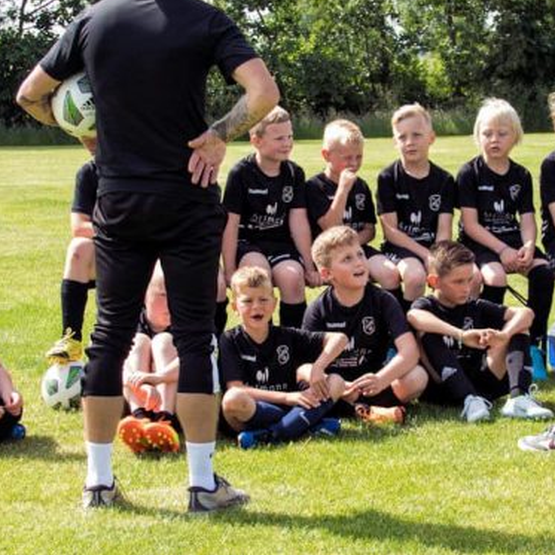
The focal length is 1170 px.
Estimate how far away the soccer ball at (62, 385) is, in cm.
649.2
